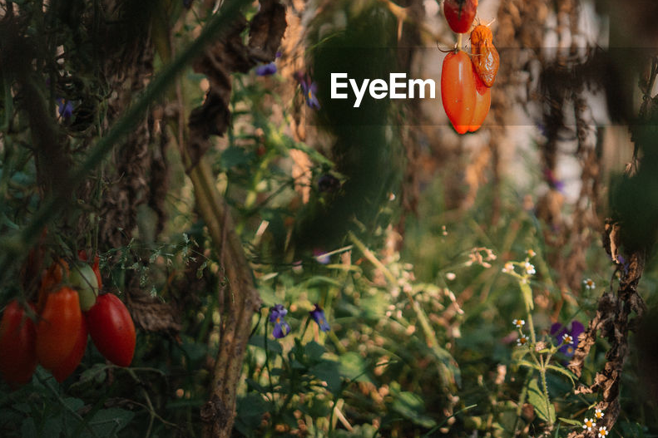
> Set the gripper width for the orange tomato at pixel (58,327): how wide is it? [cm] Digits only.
3.2
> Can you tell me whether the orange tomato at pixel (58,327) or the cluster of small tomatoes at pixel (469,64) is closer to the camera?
orange tomato
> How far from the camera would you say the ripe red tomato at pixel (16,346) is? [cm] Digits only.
65.4
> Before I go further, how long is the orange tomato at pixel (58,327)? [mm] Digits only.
58
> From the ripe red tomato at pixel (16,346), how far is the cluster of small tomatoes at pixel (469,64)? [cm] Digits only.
37.9
